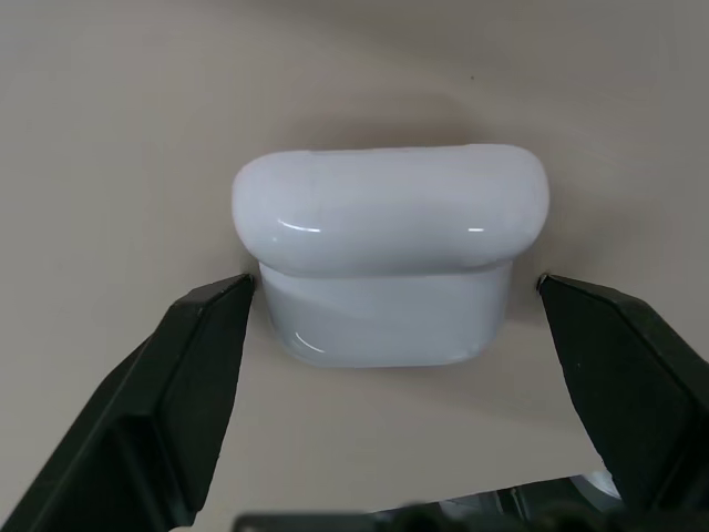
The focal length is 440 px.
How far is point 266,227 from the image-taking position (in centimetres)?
7.1

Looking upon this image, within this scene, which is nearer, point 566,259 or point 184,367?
point 184,367

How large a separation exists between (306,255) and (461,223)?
26mm

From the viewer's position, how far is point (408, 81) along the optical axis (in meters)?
0.081

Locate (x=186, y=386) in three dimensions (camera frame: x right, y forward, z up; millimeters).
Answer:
(-25, 65, -17)

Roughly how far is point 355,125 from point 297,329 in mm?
43

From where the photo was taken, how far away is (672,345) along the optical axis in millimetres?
66

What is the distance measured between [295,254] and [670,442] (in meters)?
0.062

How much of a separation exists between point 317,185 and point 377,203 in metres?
0.010

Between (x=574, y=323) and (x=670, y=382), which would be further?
(x=574, y=323)

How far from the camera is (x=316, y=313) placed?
0.287 ft

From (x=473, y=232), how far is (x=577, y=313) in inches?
1.28

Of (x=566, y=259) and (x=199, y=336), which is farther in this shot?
(x=566, y=259)

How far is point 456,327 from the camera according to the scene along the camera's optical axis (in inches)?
3.49

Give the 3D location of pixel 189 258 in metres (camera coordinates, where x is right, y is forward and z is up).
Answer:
(-0.037, 0.098, 0.002)

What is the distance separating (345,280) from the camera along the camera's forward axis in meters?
0.083

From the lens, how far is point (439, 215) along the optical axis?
0.069m

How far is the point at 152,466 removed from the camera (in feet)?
0.202

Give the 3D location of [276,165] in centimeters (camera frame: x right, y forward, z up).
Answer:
(-1.3, 7.3, 1.7)

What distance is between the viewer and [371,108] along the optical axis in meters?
0.084

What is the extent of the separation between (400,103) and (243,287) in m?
0.049
